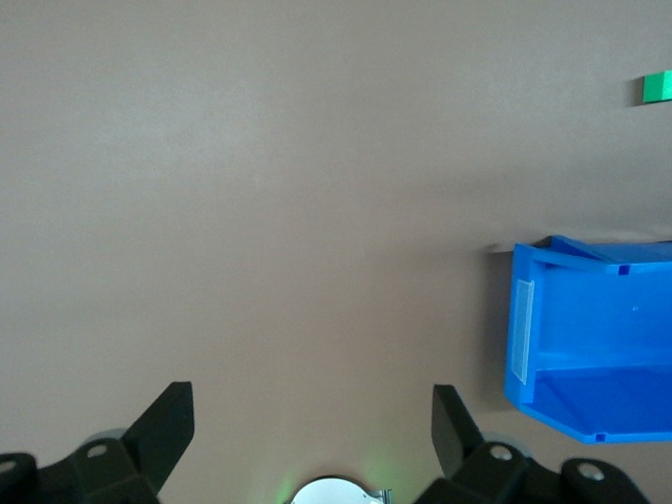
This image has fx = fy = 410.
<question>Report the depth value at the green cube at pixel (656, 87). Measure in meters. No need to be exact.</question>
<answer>0.53</answer>
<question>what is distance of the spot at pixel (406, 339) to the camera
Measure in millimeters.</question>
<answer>637</answer>
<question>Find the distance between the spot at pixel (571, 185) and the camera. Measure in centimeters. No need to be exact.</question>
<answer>58</answer>
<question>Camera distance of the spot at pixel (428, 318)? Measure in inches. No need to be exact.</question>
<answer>25</answer>
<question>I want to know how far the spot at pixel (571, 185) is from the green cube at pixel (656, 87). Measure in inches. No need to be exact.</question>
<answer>6</answer>
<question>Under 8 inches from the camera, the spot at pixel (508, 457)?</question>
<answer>yes</answer>
